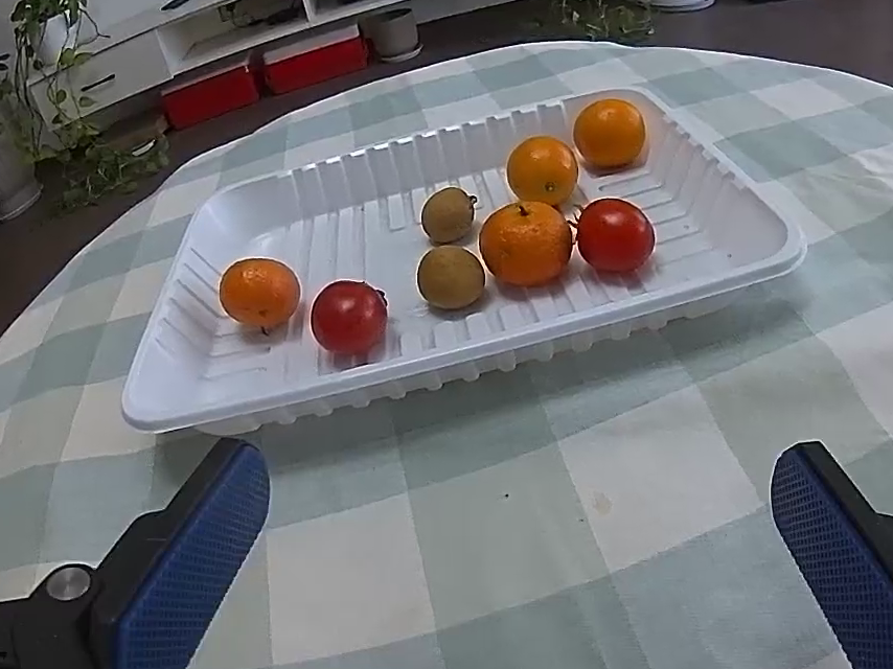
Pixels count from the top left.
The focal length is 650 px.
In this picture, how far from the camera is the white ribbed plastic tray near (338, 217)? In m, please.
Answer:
Roughly 0.35 meters.
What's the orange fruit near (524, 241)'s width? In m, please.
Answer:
Roughly 0.04 meters.
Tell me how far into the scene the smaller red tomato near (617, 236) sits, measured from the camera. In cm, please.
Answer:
Roughly 26 centimeters.
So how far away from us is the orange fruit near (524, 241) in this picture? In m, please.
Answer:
Roughly 0.26 meters.
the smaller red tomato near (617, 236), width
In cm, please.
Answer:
Roughly 3 centimeters.
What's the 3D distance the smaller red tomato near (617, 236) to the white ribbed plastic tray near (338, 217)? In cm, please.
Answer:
Roughly 17 centimeters.
